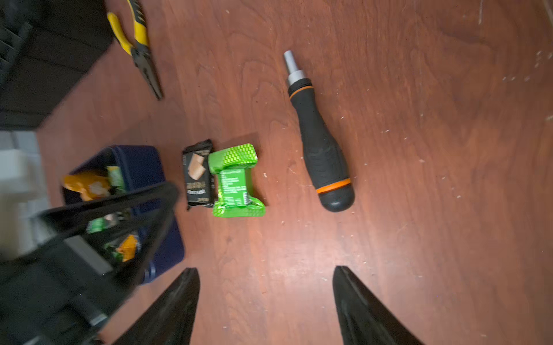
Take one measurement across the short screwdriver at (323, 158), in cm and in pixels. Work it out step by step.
Actual span ≈ 14.4 cm
Endpoints: (287, 68), (344, 209)
Apparent span = √((344 − 287)² + (209 − 68)²) = 152 px
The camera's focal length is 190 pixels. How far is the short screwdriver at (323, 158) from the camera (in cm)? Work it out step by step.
Depth = focal length × actual span ÷ apparent span = 190 × 14.4 ÷ 152 = 18.0 cm
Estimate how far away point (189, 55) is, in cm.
26.9
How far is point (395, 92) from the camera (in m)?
0.17
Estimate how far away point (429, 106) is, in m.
0.16
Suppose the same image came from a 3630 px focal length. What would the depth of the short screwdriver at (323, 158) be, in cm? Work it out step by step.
Depth = focal length × actual span ÷ apparent span = 3630 × 14.4 ÷ 152 = 343.9 cm
